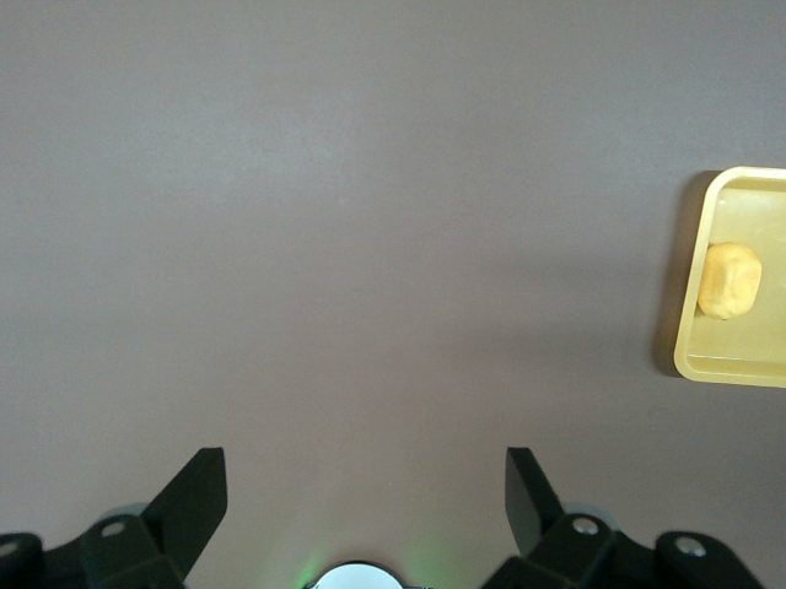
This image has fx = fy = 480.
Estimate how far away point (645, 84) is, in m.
0.540
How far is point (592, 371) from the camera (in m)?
0.606
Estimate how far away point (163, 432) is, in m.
0.661
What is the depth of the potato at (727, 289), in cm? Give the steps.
True size ≈ 9.0 cm
Opposite edges: (721, 320), (738, 243)
Size in the image = √((738 - 721)² + (320 - 243)²) = 79 px
Depth = focal length × true size / size in the image = 480 × 9.0 / 79 = 54.7 cm
